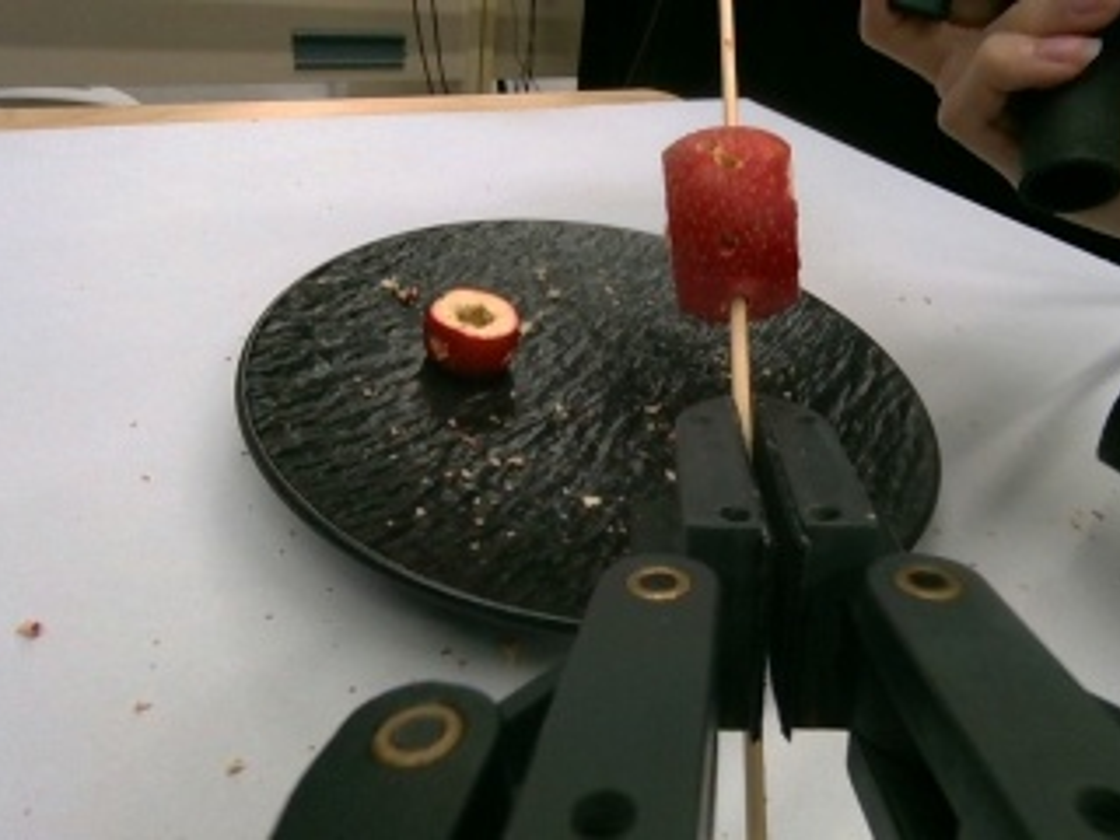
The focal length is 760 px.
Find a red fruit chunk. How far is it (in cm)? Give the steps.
Location: (729, 180)
Opposite edges: (727, 127), (734, 295)
Size in pixels = √((734 − 727)² + (295 − 127)²) = 168 px
Actual size ≈ 2.4 cm
Depth = focal length × actual size / size in pixels = 760 × 2.4 / 168 = 10.9 cm
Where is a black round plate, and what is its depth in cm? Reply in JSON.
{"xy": [477, 481], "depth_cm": 20.0}
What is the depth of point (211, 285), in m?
0.271
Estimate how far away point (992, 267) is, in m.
0.439
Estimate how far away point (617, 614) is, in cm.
6.7
